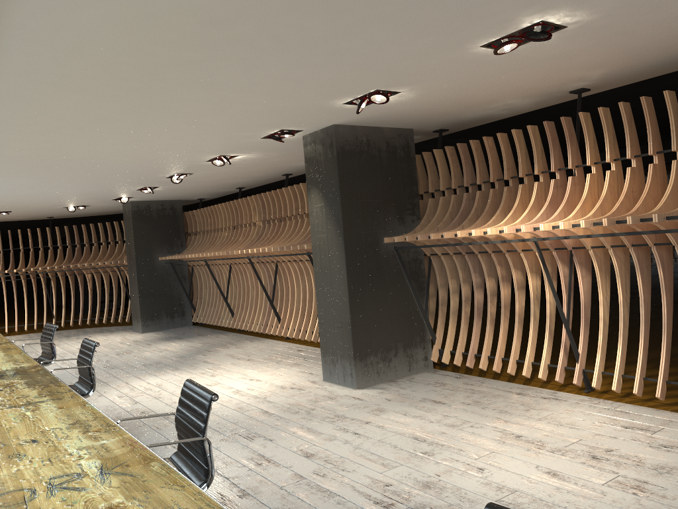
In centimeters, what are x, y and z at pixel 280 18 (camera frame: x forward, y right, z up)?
(318, -32, 122)

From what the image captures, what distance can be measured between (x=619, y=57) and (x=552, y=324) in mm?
2500

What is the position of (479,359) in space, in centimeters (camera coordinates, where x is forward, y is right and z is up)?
(712, 171, -140)

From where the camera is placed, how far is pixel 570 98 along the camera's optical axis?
5.84m

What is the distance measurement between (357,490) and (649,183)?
330cm

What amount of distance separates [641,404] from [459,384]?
1.69 meters

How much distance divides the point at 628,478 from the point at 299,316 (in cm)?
633

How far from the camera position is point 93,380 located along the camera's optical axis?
16.5 feet

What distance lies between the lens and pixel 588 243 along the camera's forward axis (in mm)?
5136

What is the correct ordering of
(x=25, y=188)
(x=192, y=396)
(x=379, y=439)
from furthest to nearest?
(x=25, y=188), (x=379, y=439), (x=192, y=396)

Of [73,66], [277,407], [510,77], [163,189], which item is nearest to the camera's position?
[73,66]

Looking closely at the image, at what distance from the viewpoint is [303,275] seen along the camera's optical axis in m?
9.44

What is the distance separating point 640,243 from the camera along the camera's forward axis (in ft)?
16.2

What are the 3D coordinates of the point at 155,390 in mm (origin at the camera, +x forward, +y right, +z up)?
(6863, -2148, -1708)

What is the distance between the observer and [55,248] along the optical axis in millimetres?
22223

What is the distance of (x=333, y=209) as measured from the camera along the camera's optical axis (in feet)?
20.5

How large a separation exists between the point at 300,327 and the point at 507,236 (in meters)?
4.56

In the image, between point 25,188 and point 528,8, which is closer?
point 528,8

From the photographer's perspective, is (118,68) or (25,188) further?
(25,188)

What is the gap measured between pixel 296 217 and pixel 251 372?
302 centimetres

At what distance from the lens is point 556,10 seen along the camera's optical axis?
342cm

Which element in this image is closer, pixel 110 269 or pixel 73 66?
pixel 73 66

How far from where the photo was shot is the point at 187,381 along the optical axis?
322 cm
